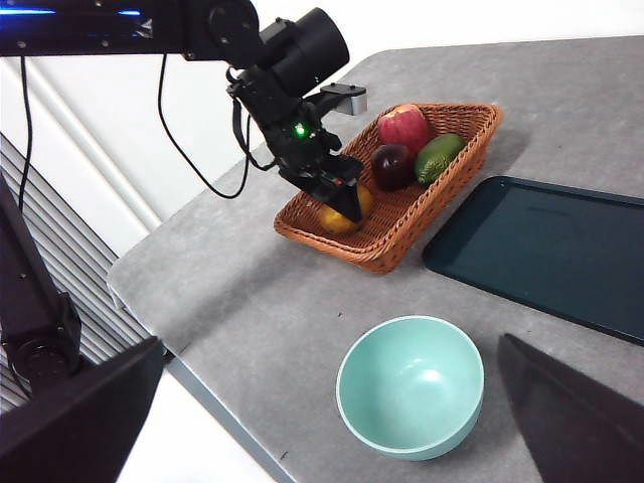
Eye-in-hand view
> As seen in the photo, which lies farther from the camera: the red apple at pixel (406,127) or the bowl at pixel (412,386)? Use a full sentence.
Of the red apple at pixel (406,127) and the bowl at pixel (412,386), the more remote from the camera is the red apple.
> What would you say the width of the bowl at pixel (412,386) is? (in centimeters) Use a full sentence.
From the image, the width of the bowl at pixel (412,386) is estimated at 11.6 cm.
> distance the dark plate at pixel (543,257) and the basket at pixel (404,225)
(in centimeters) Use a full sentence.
distance from the dark plate at pixel (543,257) to the basket at pixel (404,225) is roughly 14.3 cm
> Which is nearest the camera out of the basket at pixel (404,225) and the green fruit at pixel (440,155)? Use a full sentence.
In the comparison between the basket at pixel (404,225) and the green fruit at pixel (440,155), the closer to the camera is the basket.
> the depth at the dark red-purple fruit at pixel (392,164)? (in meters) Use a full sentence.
From the viewpoint of this photo, the dark red-purple fruit at pixel (392,164) is 0.592 m away.
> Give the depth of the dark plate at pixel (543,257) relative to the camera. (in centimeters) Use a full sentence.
The camera sees the dark plate at pixel (543,257) at a depth of 46.1 cm.
